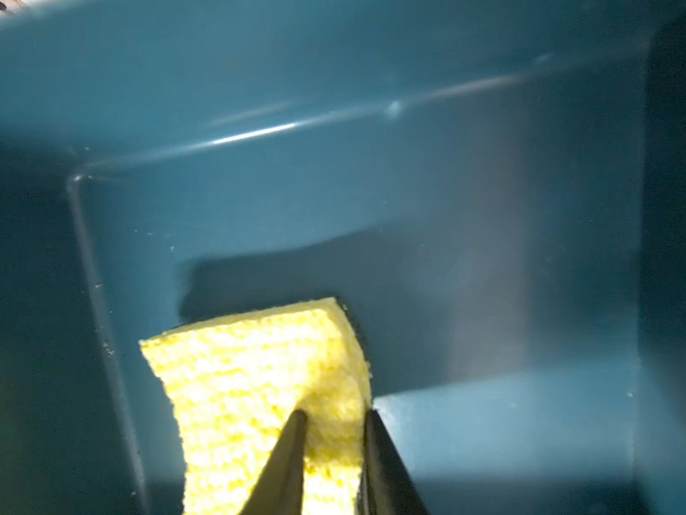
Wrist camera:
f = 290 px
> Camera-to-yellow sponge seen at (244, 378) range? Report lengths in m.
~0.088 metres
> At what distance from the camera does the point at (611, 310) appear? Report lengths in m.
~0.106 metres
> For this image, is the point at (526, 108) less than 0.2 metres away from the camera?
yes
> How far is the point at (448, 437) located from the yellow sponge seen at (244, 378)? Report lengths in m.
~0.086 metres
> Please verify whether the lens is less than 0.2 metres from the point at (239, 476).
yes
